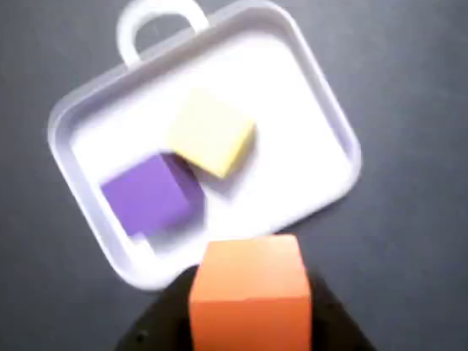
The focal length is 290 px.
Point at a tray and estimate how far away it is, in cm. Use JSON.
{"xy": [252, 57], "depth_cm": 13.1}
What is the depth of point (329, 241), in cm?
12.9
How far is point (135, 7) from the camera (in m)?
0.134
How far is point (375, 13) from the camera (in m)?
0.126
